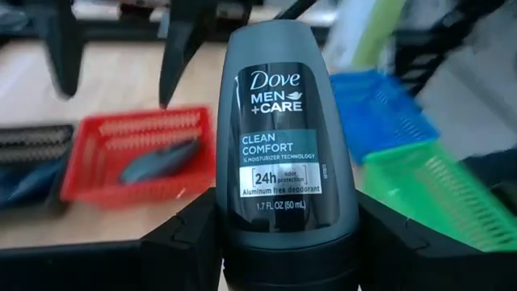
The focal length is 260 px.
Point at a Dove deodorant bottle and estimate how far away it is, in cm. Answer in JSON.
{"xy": [287, 203], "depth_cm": 7.7}
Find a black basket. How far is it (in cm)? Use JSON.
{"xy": [35, 145], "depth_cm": 31.1}
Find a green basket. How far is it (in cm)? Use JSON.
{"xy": [417, 181], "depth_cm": 36.2}
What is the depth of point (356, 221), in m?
0.083
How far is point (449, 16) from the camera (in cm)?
62.8
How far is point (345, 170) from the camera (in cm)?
8.5
